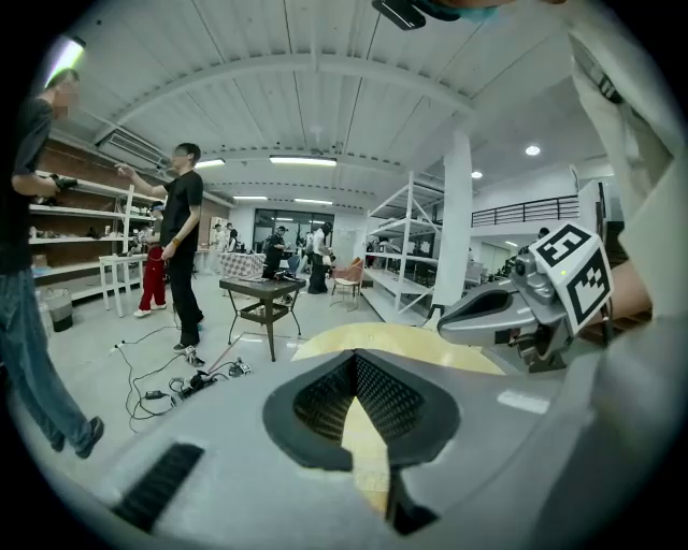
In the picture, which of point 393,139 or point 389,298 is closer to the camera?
point 393,139

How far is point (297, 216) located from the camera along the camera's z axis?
5.07 m

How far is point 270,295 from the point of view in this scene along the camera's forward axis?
112.5 cm

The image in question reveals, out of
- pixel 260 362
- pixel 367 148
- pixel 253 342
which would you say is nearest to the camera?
pixel 260 362

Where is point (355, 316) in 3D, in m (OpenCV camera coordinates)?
(0.101, 0.758, 2.541)

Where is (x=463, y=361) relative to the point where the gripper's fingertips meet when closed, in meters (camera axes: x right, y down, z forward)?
(0.350, 0.235, 0.292)

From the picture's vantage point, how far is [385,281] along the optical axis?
2.43 metres

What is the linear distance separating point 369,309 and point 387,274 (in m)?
0.79

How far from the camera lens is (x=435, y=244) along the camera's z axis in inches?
304.52

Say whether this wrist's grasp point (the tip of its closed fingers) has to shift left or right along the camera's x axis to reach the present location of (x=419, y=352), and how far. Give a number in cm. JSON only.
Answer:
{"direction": "right", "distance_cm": 21.5}

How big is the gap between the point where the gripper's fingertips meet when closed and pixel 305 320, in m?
2.26

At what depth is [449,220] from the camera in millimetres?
1633

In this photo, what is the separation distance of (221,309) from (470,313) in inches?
110.90

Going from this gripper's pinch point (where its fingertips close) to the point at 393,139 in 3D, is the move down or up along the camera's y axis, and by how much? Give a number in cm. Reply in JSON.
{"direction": "up", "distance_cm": 219.4}

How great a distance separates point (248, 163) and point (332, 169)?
80.45 inches

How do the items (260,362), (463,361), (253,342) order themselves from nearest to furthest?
(463,361) → (260,362) → (253,342)

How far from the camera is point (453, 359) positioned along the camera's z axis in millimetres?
417

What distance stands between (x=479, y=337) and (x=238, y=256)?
3.13 m

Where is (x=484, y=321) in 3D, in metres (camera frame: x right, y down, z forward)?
(0.140, 0.054, 0.134)

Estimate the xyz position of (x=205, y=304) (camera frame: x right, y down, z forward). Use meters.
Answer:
(-2.279, 0.561, 2.047)

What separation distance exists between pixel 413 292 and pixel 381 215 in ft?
6.84

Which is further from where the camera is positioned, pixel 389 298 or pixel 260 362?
pixel 389 298

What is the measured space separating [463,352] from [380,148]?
10.603 feet

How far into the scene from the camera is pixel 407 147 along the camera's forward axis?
2.34 meters

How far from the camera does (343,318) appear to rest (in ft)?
7.93

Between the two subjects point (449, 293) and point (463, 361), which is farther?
point (449, 293)

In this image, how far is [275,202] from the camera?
492.7 centimetres
